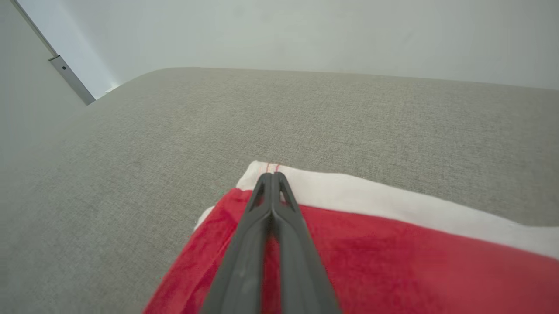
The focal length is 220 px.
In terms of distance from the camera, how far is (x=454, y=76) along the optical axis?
388mm

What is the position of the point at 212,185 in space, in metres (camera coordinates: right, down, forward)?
(-0.055, 0.010, 0.170)

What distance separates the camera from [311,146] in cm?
17.4

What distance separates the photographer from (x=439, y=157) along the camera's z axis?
0.139m

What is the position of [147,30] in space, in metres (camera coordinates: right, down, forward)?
(-0.402, -0.432, 0.623)

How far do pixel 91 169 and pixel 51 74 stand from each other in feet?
3.033

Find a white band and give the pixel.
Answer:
(370,196)

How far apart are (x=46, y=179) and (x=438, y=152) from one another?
421 mm

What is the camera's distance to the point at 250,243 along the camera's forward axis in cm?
7.0

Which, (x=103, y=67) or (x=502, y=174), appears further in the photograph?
(x=103, y=67)

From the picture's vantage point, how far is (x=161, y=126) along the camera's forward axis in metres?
0.259

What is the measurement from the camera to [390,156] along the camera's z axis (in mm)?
150

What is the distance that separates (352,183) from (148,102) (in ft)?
1.127

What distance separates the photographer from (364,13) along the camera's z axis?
15.06 inches

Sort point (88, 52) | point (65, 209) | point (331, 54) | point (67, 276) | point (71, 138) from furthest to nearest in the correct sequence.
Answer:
point (88, 52), point (331, 54), point (71, 138), point (65, 209), point (67, 276)

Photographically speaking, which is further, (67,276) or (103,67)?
(103,67)

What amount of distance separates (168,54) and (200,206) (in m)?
0.702

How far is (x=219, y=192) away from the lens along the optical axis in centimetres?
16.4
